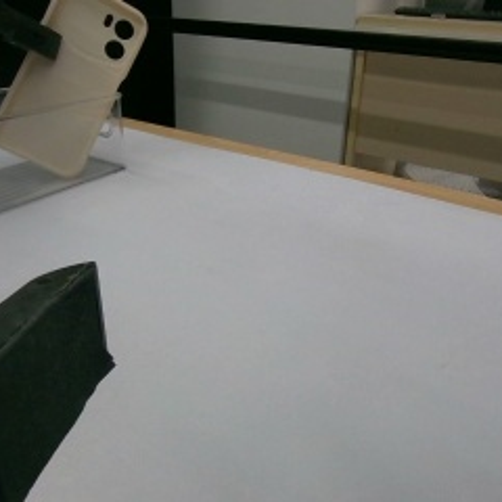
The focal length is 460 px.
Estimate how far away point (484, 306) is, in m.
0.28
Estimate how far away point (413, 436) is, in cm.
19.1
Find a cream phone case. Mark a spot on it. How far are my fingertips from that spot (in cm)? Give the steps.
Where the fingertips would meet: at (309, 277), depth ~ 11.2 cm
Cream phone case: at (59, 99), depth ~ 42.1 cm
Ahead = object depth - fingertip depth = 42.1 - 11.2 = 30.9 cm
Right of the fingertips ~ -20.8 cm
Down from the fingertips ~ -14.7 cm
Distance = sqrt(ahead**2 + right**2 + down**2) = sqrt(30.9**2 + (-20.8)**2 + (-14.7)**2) = 40.0 cm
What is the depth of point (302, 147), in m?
1.62
